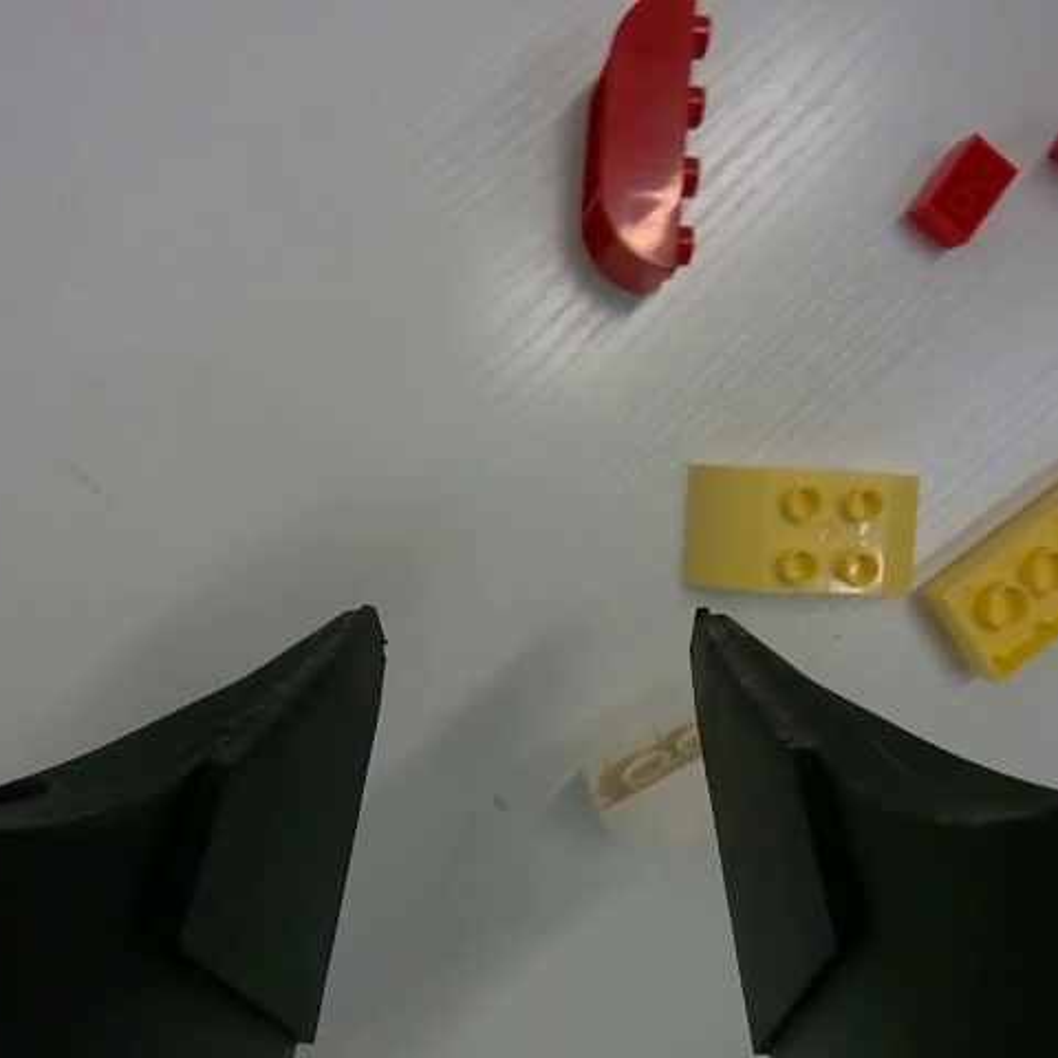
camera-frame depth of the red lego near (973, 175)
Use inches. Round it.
9
